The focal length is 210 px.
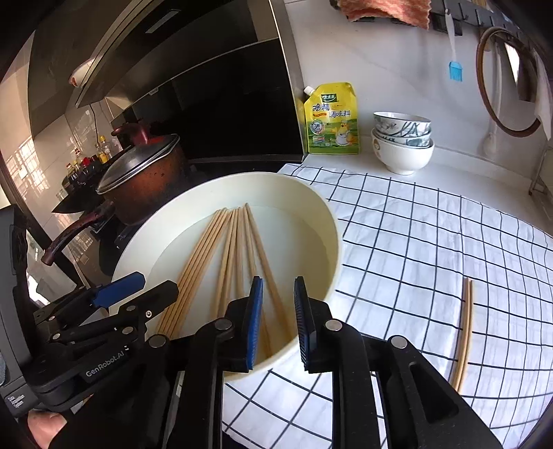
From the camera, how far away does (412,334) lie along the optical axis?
175 mm

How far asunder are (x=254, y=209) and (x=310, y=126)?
0.904 feet

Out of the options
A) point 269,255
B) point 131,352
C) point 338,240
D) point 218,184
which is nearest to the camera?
point 131,352

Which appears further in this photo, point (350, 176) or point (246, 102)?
point (246, 102)

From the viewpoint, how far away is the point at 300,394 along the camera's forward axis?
0.16 metres

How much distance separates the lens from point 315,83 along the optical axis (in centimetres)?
39.5

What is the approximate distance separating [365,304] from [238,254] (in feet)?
0.55

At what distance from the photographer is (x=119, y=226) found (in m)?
0.37

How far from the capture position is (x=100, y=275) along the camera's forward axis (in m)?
0.36

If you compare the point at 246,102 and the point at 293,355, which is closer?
the point at 293,355

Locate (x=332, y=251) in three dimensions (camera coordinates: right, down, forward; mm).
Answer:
(55, 16, 209)

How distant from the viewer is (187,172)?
0.35 m

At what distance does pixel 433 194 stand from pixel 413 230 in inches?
3.73

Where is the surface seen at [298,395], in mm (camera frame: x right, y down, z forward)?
(21, 154, 162)

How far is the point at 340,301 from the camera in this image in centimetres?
22.6

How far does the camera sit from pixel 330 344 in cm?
7.0

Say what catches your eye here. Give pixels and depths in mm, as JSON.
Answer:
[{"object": "yellow seasoning pouch", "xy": [332, 117], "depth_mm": 425}, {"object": "basin", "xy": [332, 221], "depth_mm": 209}, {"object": "white checked cloth", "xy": [432, 235], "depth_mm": 253}]

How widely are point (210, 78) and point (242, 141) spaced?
0.20 metres
